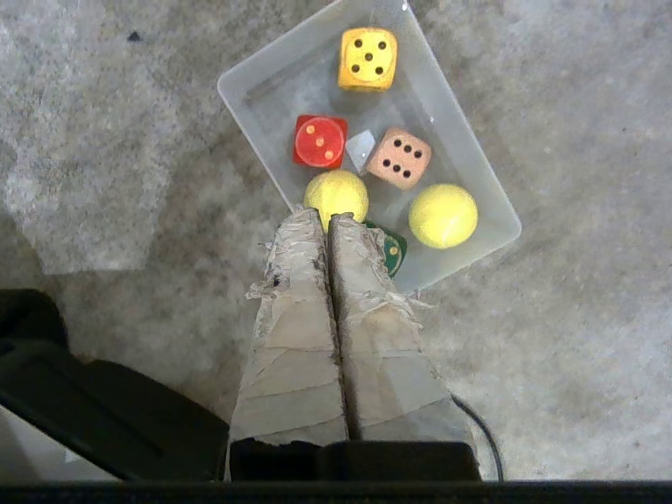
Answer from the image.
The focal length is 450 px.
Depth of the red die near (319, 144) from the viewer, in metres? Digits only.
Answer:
0.435
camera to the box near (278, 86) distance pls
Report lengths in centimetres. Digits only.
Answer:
47.5
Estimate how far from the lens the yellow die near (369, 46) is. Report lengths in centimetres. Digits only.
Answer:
41.4
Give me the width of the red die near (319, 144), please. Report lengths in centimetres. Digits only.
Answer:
4.8
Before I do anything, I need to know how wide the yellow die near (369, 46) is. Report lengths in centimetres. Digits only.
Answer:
5.2
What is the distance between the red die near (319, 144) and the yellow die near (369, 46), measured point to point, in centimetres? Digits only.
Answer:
9.9
